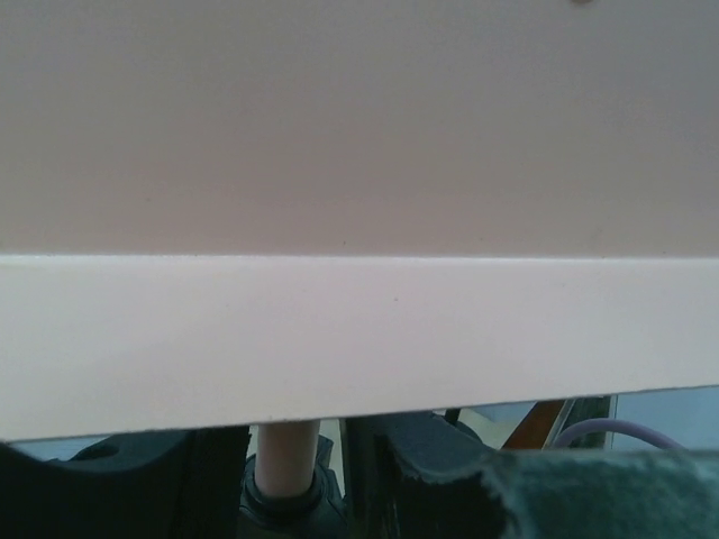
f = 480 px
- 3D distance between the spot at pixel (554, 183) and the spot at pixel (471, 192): 1.7 cm
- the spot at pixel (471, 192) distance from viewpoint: 9.8 cm
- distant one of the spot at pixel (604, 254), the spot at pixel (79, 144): the spot at pixel (604, 254)
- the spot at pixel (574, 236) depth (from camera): 10.6 cm
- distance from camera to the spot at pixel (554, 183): 10.0 cm
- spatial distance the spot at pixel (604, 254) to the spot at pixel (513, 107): 4.0 cm
